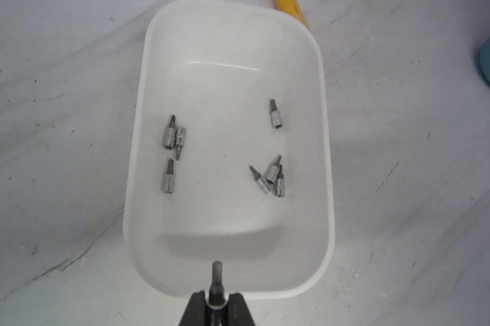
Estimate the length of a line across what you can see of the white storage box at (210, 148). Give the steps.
Actual size ≈ 16.4 cm
Edges: (131, 146), (329, 152)
Size in the image = √((329 − 131)² + (152 − 146)²) = 198 px
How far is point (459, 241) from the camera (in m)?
0.259
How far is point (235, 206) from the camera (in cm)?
23.0
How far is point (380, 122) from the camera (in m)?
0.279
